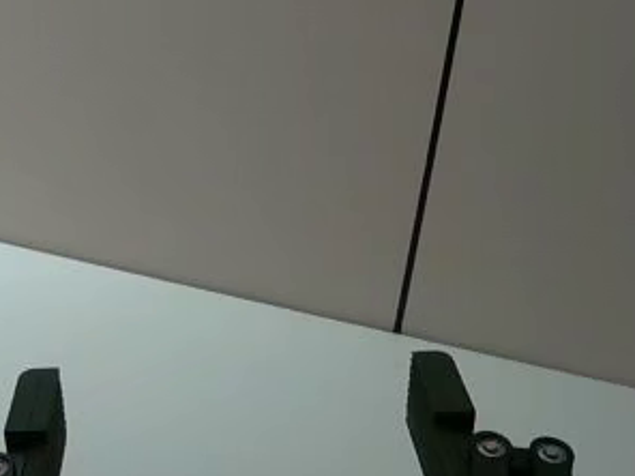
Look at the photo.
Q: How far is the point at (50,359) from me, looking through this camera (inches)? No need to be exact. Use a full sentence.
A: The distance from the camera to the point at (50,359) is 18 inches.
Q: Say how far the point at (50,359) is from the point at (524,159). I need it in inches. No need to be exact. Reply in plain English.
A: Straight-line distance, the point at (50,359) to the point at (524,159): 11 inches.
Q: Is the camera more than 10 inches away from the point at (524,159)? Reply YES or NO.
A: YES
